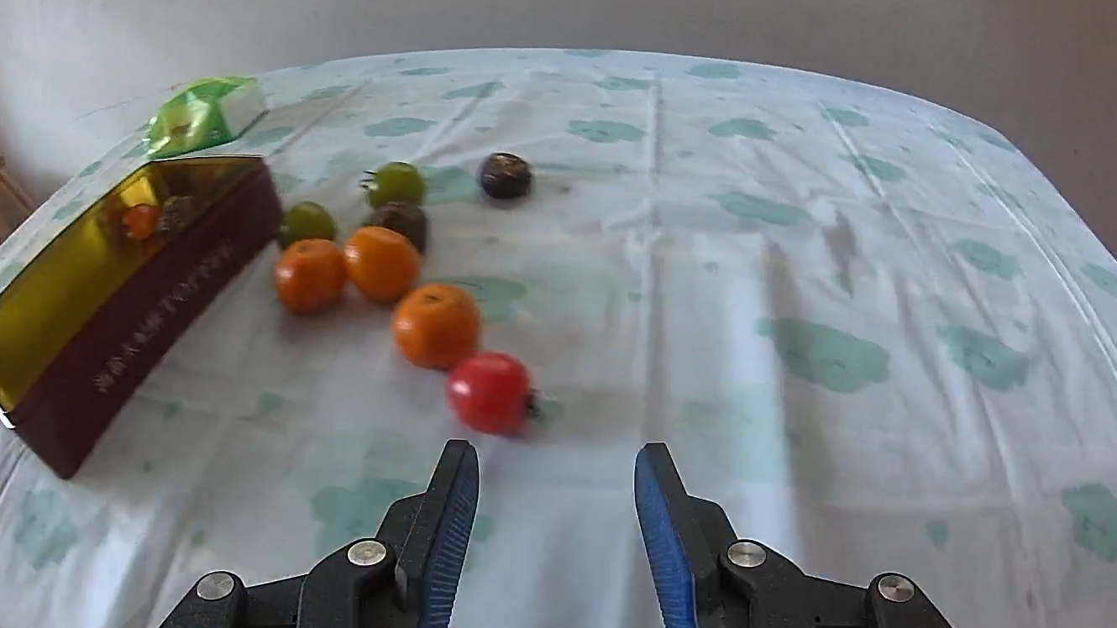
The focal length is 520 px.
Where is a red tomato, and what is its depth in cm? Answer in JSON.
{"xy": [488, 391], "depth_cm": 18.3}
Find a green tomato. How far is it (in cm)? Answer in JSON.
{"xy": [390, 183], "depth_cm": 29.4}
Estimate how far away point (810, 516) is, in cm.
16.1
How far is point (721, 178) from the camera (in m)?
0.340
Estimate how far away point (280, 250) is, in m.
0.272
